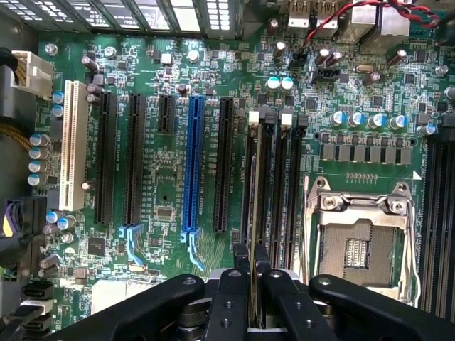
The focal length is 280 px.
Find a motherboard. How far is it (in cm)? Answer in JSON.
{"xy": [217, 145], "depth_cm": 19.0}
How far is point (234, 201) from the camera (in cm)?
19.4
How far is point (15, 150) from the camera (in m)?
0.186
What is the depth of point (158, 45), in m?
0.194
